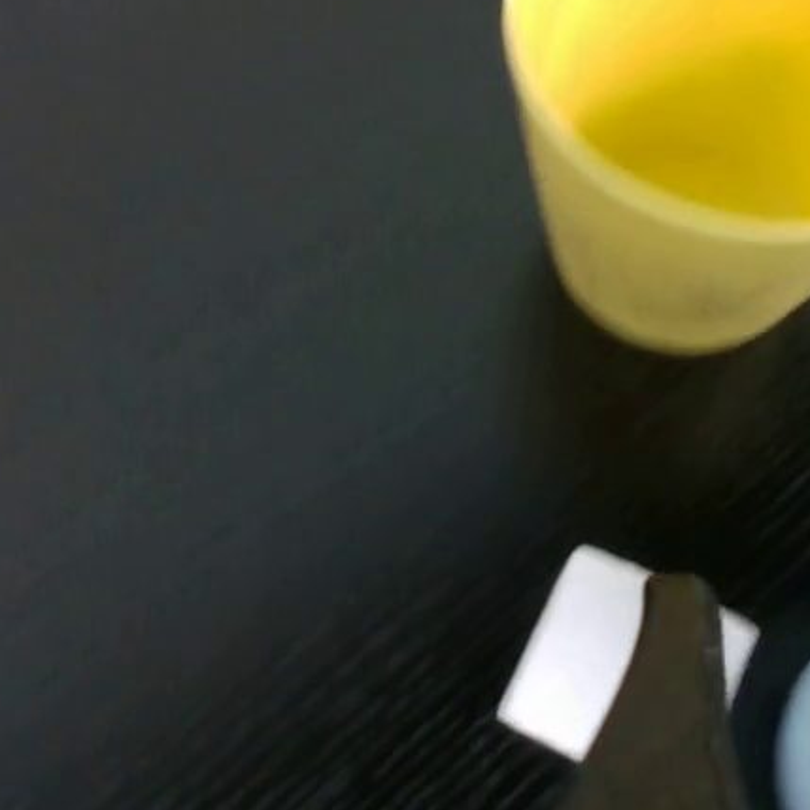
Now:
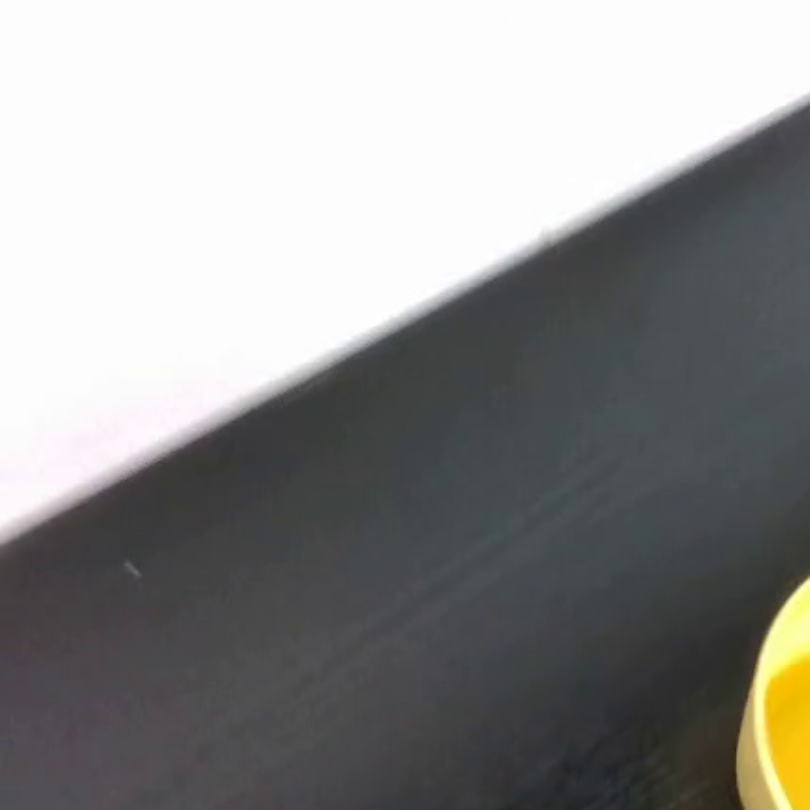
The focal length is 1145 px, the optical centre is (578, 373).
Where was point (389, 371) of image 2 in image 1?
out of view
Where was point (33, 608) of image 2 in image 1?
out of view
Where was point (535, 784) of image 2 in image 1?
[326, 273]
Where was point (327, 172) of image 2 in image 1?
out of view
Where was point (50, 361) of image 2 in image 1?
out of view
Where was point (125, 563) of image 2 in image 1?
out of view
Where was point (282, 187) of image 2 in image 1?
out of view
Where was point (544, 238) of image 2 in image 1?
out of view
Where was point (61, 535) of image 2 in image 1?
out of view
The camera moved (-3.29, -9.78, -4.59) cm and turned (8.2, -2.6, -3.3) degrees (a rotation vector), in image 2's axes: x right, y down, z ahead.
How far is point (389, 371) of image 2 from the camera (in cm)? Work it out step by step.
Match in image 1: out of view, so can't triangulate
Depth by eye ~ 37.5 cm
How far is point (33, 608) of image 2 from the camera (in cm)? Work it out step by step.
Match in image 1: out of view, so can't triangulate
Depth by eye ~ 33.1 cm
